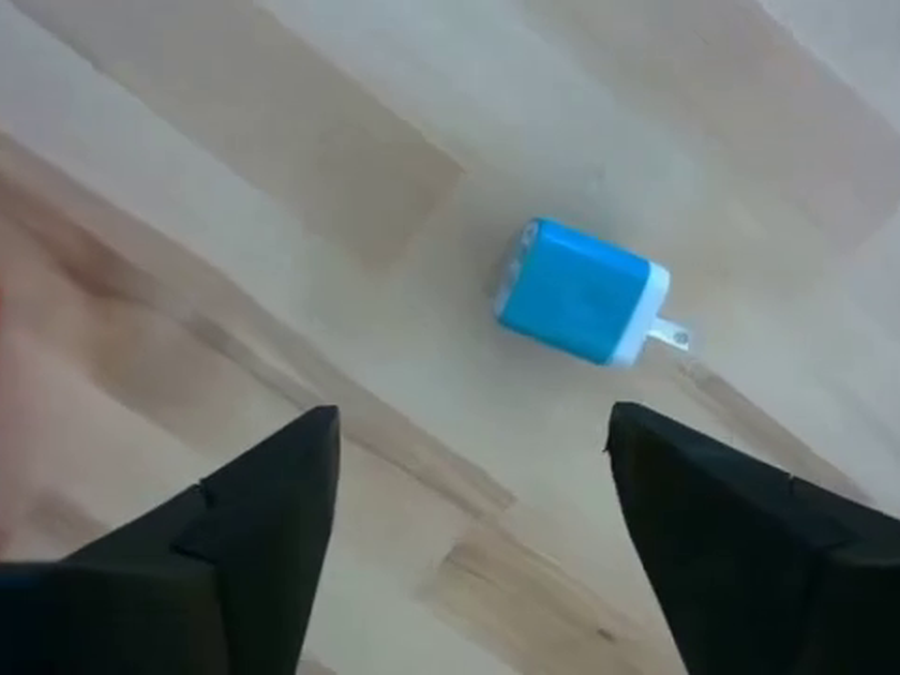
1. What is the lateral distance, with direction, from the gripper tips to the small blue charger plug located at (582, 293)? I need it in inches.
It comes to 1.2 inches right.
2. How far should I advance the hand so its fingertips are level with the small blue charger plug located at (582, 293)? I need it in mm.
About 67 millimeters, forward only.
